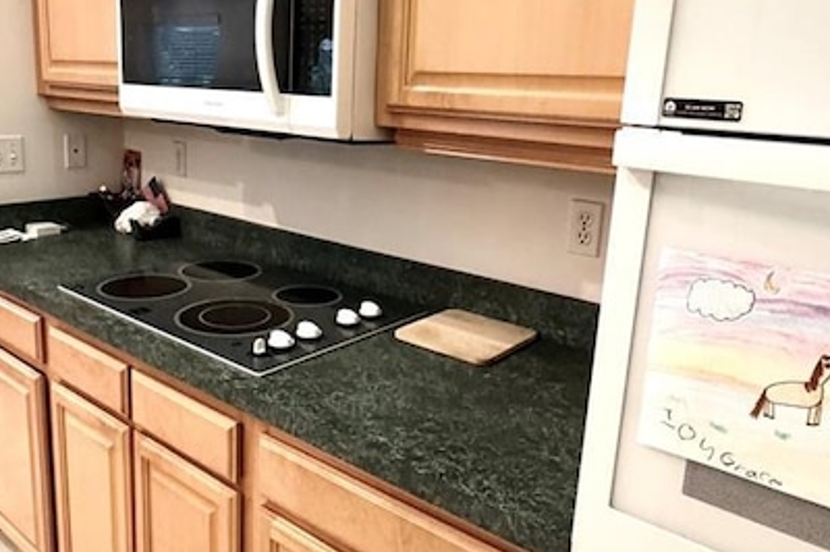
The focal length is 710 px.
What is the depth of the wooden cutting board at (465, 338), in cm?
148.4
